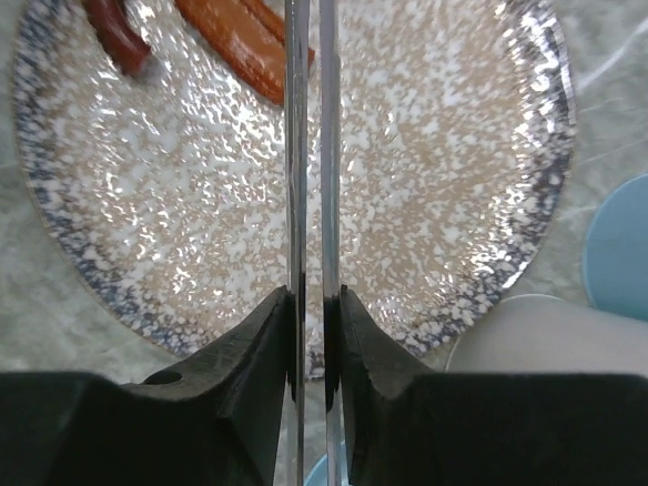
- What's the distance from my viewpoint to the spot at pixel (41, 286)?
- 22.2 cm.
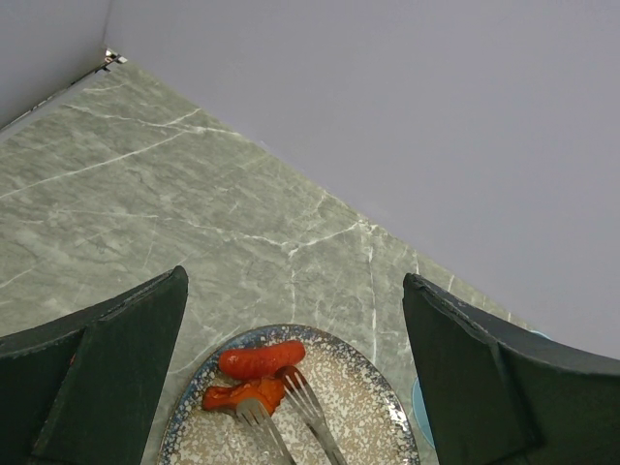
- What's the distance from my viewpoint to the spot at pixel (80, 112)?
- 43.6 cm.
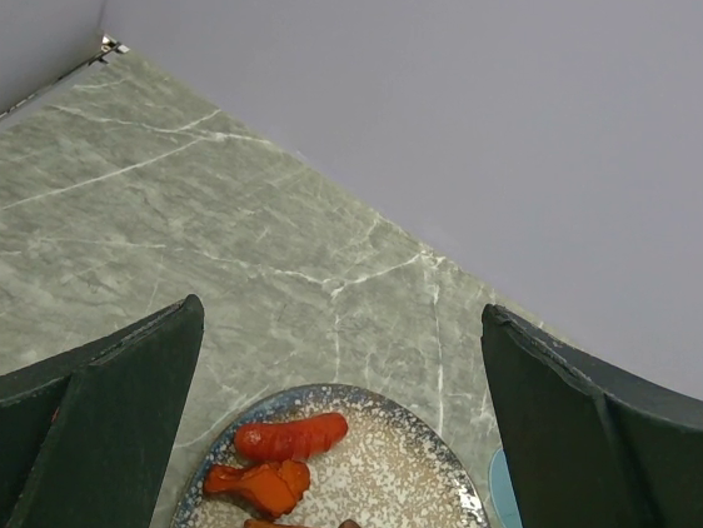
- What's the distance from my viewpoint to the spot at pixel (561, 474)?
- 9.1 cm.
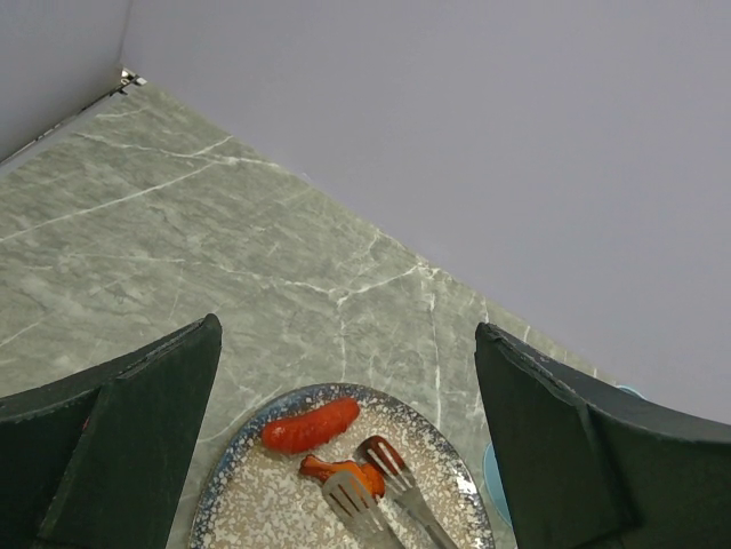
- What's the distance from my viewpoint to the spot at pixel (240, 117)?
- 55.6 cm.
